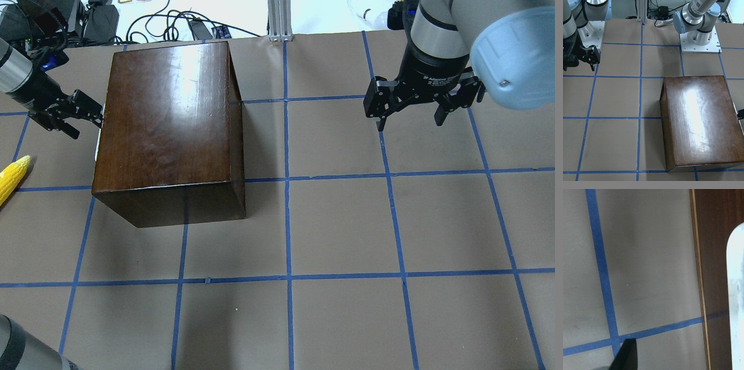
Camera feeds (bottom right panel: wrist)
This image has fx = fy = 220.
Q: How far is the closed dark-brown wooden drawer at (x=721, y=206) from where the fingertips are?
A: roughly 12.1 centimetres
